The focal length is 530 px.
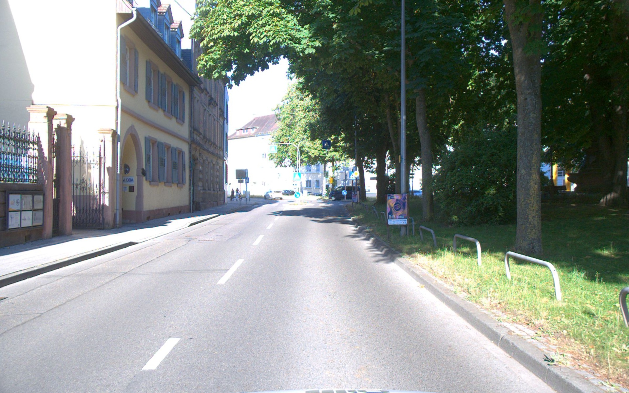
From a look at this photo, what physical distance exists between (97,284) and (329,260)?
4.65 metres

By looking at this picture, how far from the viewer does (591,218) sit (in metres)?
15.4

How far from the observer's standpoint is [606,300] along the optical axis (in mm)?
6344

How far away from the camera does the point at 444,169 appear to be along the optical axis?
17.6 m

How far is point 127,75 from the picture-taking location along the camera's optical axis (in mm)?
21759

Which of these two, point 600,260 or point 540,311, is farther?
point 600,260

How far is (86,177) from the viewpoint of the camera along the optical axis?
19837 millimetres

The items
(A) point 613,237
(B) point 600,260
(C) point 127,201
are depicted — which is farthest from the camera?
(C) point 127,201

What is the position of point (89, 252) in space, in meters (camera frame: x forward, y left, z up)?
(12.38, 5.38, -1.32)

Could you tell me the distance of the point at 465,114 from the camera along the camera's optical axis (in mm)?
28639

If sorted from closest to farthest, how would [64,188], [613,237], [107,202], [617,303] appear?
1. [617,303]
2. [613,237]
3. [64,188]
4. [107,202]

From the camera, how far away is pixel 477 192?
1725 cm

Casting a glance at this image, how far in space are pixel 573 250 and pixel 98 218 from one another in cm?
1622

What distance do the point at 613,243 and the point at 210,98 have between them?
35120 millimetres

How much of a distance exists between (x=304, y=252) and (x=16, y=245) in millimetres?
6879

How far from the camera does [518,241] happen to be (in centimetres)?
1197

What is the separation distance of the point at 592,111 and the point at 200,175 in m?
25.2

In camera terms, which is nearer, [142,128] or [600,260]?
[600,260]

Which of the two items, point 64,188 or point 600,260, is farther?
point 64,188

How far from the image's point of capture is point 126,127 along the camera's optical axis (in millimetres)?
21295

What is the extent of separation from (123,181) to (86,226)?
4158mm

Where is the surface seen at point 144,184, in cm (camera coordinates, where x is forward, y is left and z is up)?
(2383, 789, 36)

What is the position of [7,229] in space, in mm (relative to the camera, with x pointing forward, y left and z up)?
(12620, 7445, -810)
